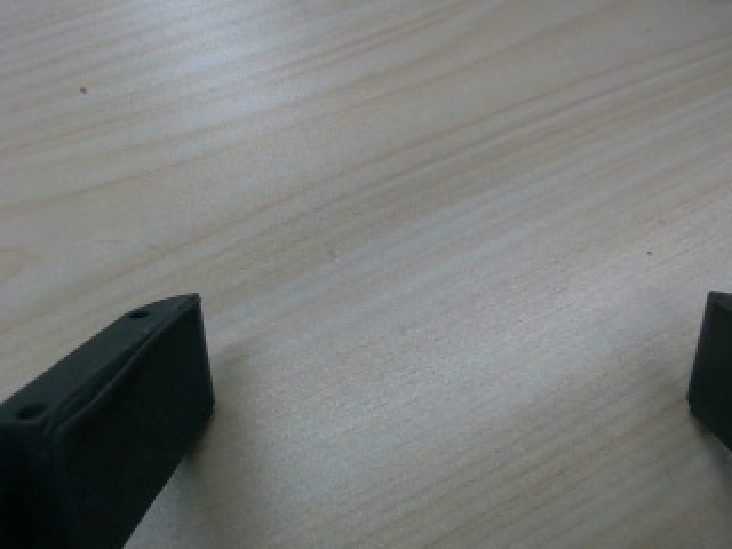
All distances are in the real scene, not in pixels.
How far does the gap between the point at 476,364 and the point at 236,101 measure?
0.115 meters

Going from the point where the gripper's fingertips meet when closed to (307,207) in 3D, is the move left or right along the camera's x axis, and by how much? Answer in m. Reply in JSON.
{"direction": "left", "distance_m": 0.037}

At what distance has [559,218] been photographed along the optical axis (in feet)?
0.455

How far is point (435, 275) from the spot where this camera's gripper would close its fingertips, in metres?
0.022

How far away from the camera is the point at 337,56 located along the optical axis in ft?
0.574

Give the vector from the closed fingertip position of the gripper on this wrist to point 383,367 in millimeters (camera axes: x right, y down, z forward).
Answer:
(-16, 16, 10)

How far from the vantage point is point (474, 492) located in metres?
0.106

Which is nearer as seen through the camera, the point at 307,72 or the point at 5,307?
the point at 5,307

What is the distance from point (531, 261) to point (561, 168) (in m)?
0.036

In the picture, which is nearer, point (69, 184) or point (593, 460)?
point (593, 460)

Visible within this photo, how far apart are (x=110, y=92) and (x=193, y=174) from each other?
49 millimetres

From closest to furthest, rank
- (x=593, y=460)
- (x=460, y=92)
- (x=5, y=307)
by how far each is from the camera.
(x=593, y=460) < (x=5, y=307) < (x=460, y=92)

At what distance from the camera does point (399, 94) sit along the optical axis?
165 millimetres

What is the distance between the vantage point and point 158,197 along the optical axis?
5.86 inches

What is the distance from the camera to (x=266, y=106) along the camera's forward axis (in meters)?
0.165

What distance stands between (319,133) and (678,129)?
11.7 cm

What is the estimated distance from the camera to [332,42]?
179mm

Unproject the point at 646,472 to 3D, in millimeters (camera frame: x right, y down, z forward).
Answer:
(63, 45, 106)

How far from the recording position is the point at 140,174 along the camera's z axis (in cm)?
15.3

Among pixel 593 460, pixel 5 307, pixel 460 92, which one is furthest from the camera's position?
pixel 460 92

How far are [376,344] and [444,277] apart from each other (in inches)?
1.02

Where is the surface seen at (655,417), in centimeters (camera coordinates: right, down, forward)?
(6.9, 3.4, 11.1)

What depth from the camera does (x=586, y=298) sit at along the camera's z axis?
0.126m

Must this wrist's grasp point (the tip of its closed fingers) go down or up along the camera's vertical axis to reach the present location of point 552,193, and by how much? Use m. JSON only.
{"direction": "up", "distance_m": 0.031}

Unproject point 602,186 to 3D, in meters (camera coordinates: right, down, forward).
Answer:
(0.072, -0.027, 0.144)

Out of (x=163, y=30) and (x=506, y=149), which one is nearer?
(x=506, y=149)

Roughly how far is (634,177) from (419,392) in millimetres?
94
